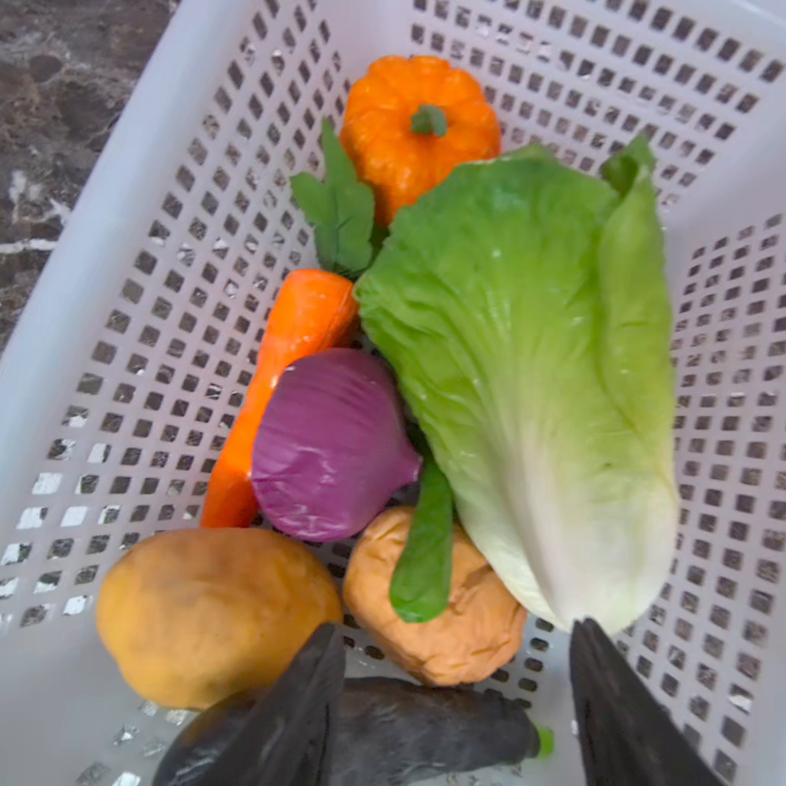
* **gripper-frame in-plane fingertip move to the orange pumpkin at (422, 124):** Left 12 mm; up 99 mm.
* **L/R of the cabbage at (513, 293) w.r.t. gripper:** Right.
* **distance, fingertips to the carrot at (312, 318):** 149 mm.
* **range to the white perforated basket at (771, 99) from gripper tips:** 240 mm.
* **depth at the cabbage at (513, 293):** 147 mm.
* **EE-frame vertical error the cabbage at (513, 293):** Up 49 mm.
